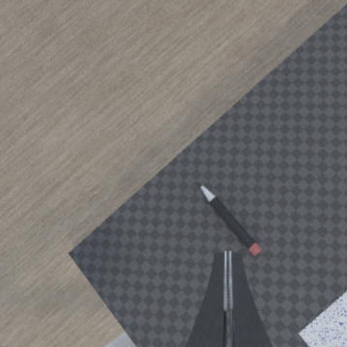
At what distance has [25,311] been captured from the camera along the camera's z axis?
4.305ft

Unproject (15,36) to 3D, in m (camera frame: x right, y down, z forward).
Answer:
(-0.695, -0.616, 1.559)

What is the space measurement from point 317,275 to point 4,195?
137.1cm

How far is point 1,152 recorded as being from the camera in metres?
1.466

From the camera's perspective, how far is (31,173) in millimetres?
1413

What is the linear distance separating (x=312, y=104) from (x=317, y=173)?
87 mm

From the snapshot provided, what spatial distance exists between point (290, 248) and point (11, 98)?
1.471 m

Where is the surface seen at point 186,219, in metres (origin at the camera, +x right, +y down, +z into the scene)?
(0.017, 0.057, 0.395)

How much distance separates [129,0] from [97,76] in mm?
371

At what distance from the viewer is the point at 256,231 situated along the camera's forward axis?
1.212ft

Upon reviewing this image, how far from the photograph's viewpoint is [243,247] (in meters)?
0.370

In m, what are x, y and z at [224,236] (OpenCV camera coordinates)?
(0.062, 0.076, 0.379)

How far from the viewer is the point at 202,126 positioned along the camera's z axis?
4.107 feet

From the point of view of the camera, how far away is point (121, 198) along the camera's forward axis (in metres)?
1.289

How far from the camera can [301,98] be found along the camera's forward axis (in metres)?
0.381

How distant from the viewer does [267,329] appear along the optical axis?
34.8cm
